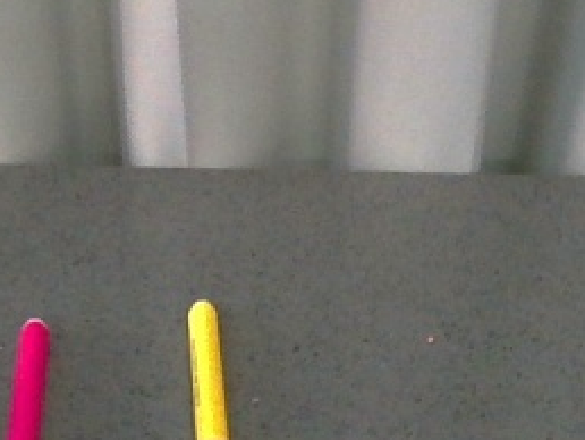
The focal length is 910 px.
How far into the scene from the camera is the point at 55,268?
0.556 meters

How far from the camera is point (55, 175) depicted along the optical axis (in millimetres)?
638

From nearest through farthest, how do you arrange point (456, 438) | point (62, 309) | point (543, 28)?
point (456, 438)
point (62, 309)
point (543, 28)

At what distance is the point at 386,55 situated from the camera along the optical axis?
0.616 metres

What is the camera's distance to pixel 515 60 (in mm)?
649

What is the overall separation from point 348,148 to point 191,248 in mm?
165

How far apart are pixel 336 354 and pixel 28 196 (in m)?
0.249

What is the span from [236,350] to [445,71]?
245 mm

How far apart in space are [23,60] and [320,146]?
23.3cm

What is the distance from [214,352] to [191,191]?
170 mm

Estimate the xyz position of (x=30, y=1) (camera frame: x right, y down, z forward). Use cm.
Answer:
(-17.9, -14.9, 59.3)

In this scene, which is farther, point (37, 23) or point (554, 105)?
point (554, 105)

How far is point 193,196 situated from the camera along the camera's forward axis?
0.624m

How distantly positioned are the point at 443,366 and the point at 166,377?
147 mm

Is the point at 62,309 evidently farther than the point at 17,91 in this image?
No

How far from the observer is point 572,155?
26.55 inches

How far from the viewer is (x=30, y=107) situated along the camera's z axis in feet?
2.107

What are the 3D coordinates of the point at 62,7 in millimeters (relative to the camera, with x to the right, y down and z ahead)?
(-162, -148, 612)

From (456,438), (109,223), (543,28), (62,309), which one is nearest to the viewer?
(456,438)

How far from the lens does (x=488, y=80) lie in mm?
636

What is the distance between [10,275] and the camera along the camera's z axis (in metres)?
0.548

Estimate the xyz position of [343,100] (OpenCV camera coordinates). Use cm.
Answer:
(3.6, -8.7, 65.8)
